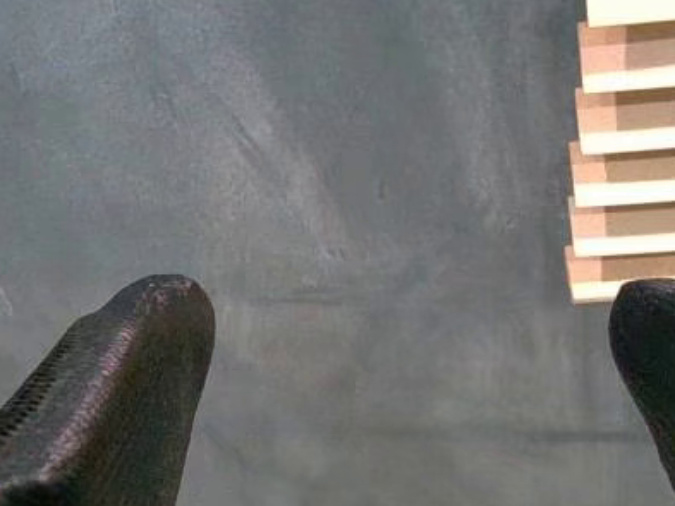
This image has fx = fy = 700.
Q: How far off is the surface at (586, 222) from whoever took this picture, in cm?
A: Around 32.2cm.
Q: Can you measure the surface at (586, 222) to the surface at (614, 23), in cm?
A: Around 9.6cm.
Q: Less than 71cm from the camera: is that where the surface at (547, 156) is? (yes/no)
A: Yes.
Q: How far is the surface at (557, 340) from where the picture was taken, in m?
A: Around 0.435m.
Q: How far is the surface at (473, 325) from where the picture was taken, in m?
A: Around 0.437m.
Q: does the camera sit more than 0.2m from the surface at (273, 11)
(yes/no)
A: Yes.
